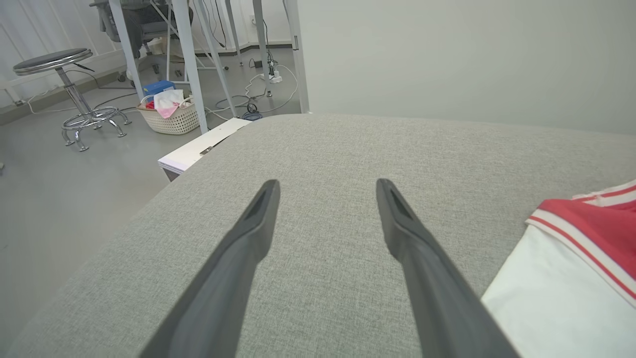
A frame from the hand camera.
The wicker basket seen at [174, 124] — depth?

1197 millimetres.

How far does the camera sit from point [151, 16]?

1961 millimetres.

Report the depth value at point [454, 72].

552 millimetres.

